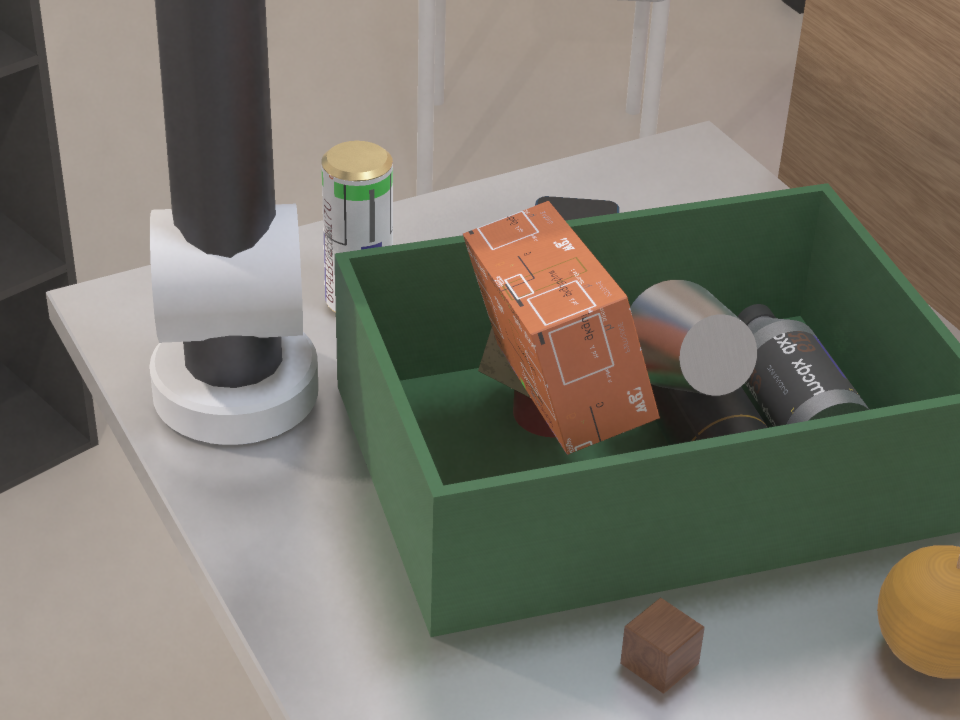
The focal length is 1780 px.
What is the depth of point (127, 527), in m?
2.491
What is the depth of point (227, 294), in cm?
119.9
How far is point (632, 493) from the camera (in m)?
1.099
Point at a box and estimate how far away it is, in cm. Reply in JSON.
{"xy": [562, 326], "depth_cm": 105.8}
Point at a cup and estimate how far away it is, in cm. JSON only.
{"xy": [692, 339], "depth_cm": 113.5}
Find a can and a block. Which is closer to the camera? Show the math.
Can: at (355, 203), depth ~ 131.5 cm
Block: at (662, 645), depth ~ 107.8 cm
Depths: 107.8 < 131.5
Closer: block
